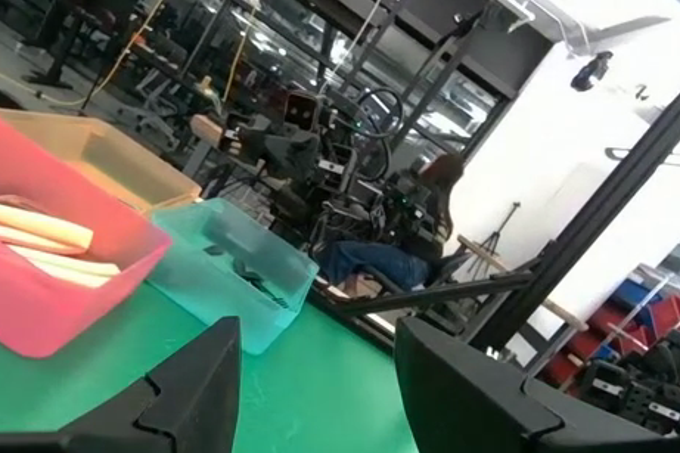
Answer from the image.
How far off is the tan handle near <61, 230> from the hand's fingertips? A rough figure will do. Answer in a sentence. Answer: The gap from the gripper tips to the tan handle near <61, 230> is around 0.41 meters.
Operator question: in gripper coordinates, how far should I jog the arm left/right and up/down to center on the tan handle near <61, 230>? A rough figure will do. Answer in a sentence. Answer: Aligning the claw with the tan handle near <61, 230> in the gripper frame takes 0.21 meters to the left and 0.08 meters down.
